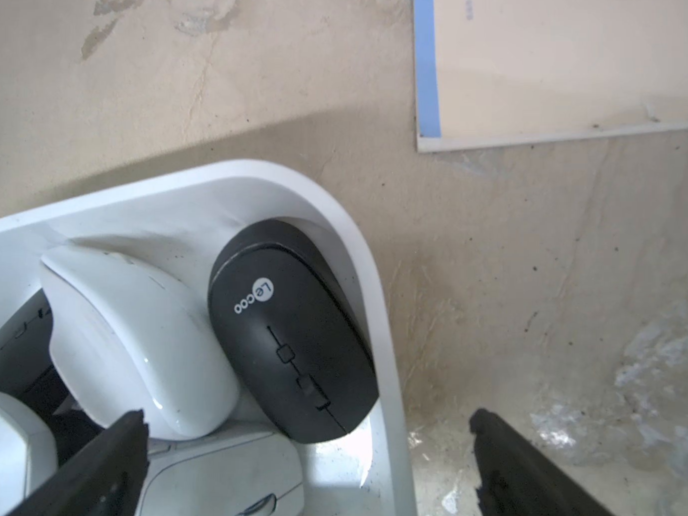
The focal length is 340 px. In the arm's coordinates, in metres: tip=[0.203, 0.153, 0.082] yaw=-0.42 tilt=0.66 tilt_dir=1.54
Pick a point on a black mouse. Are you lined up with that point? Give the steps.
Black mouse: pixel (290, 338)
Spot straight below the gripper: (343, 390)
Gap right in the picture ≈ -0.021 m
Gap up in the picture ≈ 0.020 m
Picture right, in the arm's axes = (cos(yaw), sin(yaw)) = (cos(-0.42), sin(-0.42)) = (0.913, -0.408)
Picture up, in the arm's axes = (-sin(yaw), cos(yaw)) = (0.408, 0.913)
Move = gap right * picture right + gap up * picture up = -0.021 * (0.913, -0.408) + 0.020 * (0.408, 0.913) = (-0.011, 0.027) m
Target = tip + move = (0.203, 0.153) + (-0.011, 0.027) = (0.192, 0.180) m
Distance to move = sqrt((-0.011)^2 + 0.027^2) = 0.029 m
Lined up (within 0.02 m)? 0.029 >= 0.02, so no
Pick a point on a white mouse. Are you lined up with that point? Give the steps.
White mouse: pixel (137, 354)
Spot straight below the gripper: (343, 390)
Gap right in the picture ≈ -0.073 m
Gap up in the picture ≈ 0.016 m
Picture right, in the arm's axes = (cos(yaw), sin(yaw)) = (cos(-0.42), sin(-0.42)) = (0.913, -0.408)
Picture up, in the arm's axes = (-sin(yaw), cos(yaw)) = (0.408, 0.913)
Move = gap right * picture right + gap up * picture up = -0.073 * (0.913, -0.408) + 0.016 * (0.408, 0.913) = (-0.060, 0.044) m
Target = tip + move = (0.203, 0.153) + (-0.060, 0.044) = (0.143, 0.197) m
Distance to move = sqrt((-0.060)^2 + 0.044^2) = 0.074 m
Lined up (within 0.02 m)? 0.074 >= 0.02, so no
